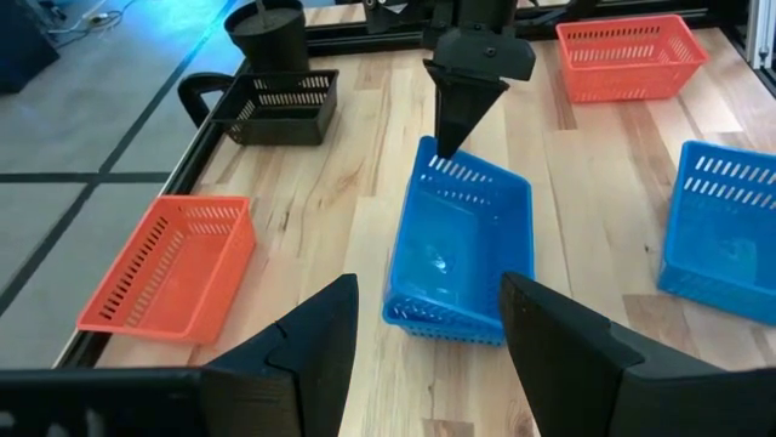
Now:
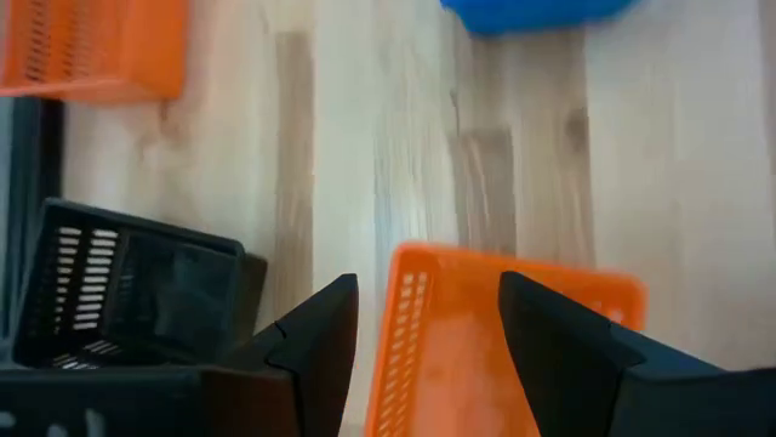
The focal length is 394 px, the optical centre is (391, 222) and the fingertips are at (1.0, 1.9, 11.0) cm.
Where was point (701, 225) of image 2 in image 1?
out of view
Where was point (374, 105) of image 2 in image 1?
[367, 385]
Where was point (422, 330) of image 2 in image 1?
out of view
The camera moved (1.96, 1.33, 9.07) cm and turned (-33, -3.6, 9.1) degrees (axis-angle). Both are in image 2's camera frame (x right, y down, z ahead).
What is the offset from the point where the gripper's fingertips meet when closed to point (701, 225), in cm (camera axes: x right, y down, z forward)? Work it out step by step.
In image 1: out of view, so can't triangulate
Estimated depth ≈ 21.3 cm
Right of the camera ≈ 17.0 cm
Down from the camera ≈ 0.1 cm
From the fingertips = (right, down, depth) - fingertips = (17.0, 0.1, 21.3) - (1.0, 1.9, 11.0) = (16.0, -1.8, 10.3) cm
Would the fingertips close on that exact spot? no
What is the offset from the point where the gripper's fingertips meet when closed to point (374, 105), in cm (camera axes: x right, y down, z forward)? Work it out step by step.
In image 1: (367, 385)
Lens distortion: small
Corrected for the turn = (367, 385) rotated by (33, 3.6, -9.1) degrees = (400, 149)
Parallax in y = 149 - 105 = 44 px
Pixels from centre = 149 - 222 = -73 px
Depth = (focal length × move down - pixels from centre × move ahead) / parallax = (394 × 1.33 - (-73) × 9.07) / 44 = (524.02 - (-662.11)) / 44 = 1186.13 / 44 = 27.0 cm
Right of the camera = (x - centre x) × depth / focal length = (374 - 391) × 27.0 / 394 = -1.2 cm
Down from the camera = (y - centre y) × depth / focal length = (105 - 222) × 27.0 / 394 = -8.0 cm
From the fingertips = (right, down, depth) - fingertips = (-1.2, -8.0, 27.0) - (1.0, 1.9, 11.0) = (-2.2, -9.9, 16.0) cm
Would the fingertips close on that exact spot? no
